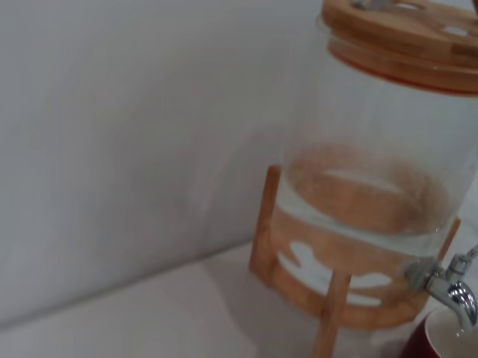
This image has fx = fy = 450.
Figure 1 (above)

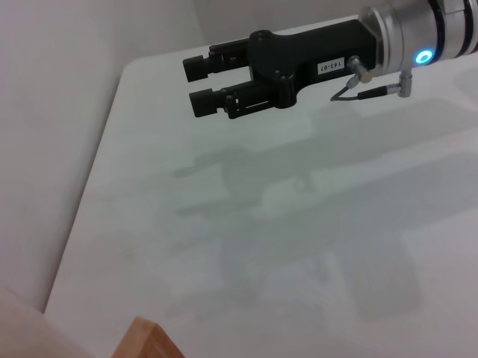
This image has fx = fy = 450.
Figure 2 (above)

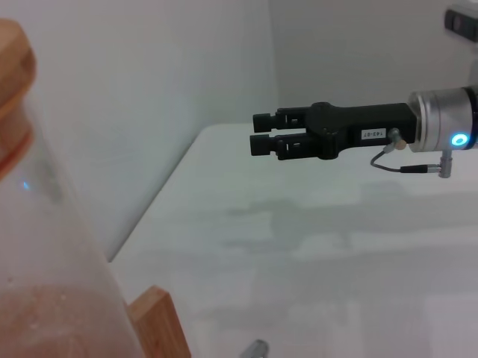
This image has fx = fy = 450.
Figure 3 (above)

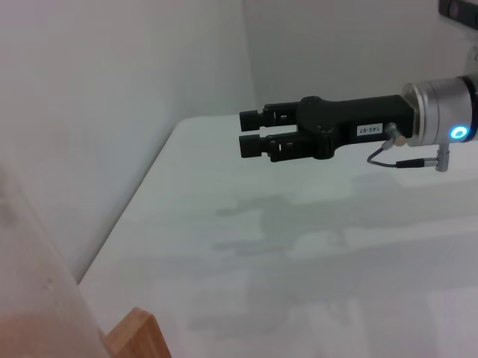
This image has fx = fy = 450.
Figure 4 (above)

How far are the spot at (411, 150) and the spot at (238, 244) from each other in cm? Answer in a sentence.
The distance from the spot at (411, 150) to the spot at (238, 244) is 24.7 centimetres.
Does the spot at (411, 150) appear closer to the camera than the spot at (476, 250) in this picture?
No.
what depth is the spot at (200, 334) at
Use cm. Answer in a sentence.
The spot at (200, 334) appears at a camera distance of 39.0 centimetres.
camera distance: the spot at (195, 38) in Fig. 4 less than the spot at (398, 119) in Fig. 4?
No.
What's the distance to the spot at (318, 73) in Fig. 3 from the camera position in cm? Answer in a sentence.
Measured from the camera, the spot at (318, 73) in Fig. 3 is 102.6 centimetres away.
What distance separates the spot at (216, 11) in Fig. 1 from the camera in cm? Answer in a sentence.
The spot at (216, 11) in Fig. 1 is at a depth of 36.5 centimetres.
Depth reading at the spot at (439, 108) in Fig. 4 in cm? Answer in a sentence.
Seen from the camera, the spot at (439, 108) in Fig. 4 lies at a depth of 34.6 centimetres.
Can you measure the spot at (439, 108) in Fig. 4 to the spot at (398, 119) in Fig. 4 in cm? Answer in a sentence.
The distance of the spot at (439, 108) in Fig. 4 from the spot at (398, 119) in Fig. 4 is about 2.9 centimetres.
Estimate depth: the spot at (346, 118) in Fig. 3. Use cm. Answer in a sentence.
The estimated depth of the spot at (346, 118) in Fig. 3 from the camera is 38.9 centimetres.
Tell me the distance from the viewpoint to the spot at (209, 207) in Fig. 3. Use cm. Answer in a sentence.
Looking through the camera, the spot at (209, 207) in Fig. 3 is about 55.9 centimetres away.
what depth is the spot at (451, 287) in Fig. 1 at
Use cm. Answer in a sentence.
The picture puts the spot at (451, 287) in Fig. 1 at a depth of 33.8 centimetres.
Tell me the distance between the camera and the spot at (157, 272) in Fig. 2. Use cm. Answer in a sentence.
The z-distance from the camera to the spot at (157, 272) in Fig. 2 is 40.4 centimetres.
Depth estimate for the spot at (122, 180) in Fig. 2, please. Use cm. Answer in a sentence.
Measured from the camera, the spot at (122, 180) in Fig. 2 is 49.2 centimetres away.
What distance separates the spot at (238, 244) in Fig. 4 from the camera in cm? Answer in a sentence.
Seen from the camera, the spot at (238, 244) in Fig. 4 lies at a depth of 47.1 centimetres.
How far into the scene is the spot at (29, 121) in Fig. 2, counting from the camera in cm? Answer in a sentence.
Seen from the camera, the spot at (29, 121) in Fig. 2 lies at a depth of 43.1 centimetres.
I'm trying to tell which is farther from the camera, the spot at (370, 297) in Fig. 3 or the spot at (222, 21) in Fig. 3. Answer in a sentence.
Of the spot at (370, 297) in Fig. 3 and the spot at (222, 21) in Fig. 3, the camera is farther from the spot at (222, 21) in Fig. 3.
